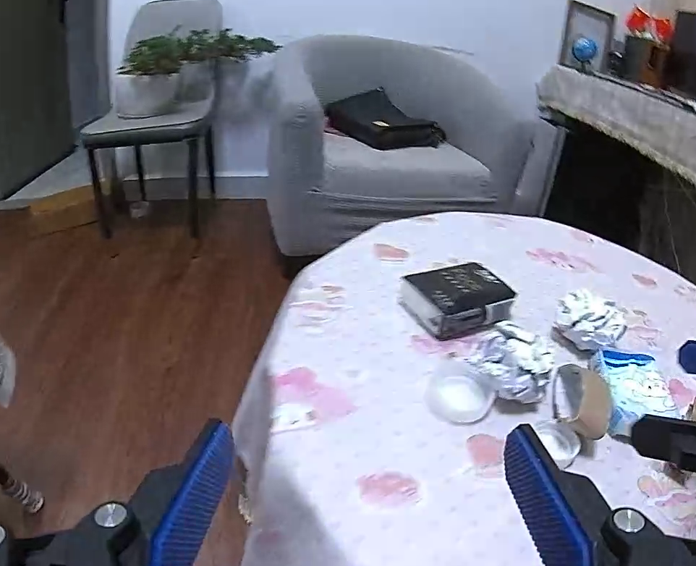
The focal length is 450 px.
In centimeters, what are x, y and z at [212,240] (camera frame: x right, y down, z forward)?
(-45.6, -14.5, 144.4)

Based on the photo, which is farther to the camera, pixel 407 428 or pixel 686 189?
pixel 686 189

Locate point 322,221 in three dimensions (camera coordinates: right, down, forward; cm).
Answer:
(-6.7, -15.8, 114.3)

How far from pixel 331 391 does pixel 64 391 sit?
0.89m

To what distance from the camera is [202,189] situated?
1690 mm

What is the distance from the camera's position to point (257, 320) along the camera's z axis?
1.12m

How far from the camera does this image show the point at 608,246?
46.3 cm

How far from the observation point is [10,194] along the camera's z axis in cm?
181.2

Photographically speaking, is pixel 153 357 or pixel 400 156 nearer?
pixel 153 357

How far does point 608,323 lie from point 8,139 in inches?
101.31

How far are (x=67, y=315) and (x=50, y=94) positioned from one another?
182.2 centimetres

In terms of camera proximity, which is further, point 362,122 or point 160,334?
point 362,122

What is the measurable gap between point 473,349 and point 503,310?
4.3 cm

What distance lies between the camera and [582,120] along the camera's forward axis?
1.34 metres

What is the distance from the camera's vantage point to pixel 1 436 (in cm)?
70.8

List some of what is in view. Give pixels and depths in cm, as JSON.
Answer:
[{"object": "pink-flowered cloth", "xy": [405, 527], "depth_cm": 18.0}, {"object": "plant", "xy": [150, 58], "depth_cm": 107.0}, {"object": "black box", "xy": [456, 294], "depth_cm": 30.0}, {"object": "grey armchair", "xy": [392, 150], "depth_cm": 121.3}]

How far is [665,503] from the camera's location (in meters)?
0.18

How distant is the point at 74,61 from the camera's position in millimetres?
2164
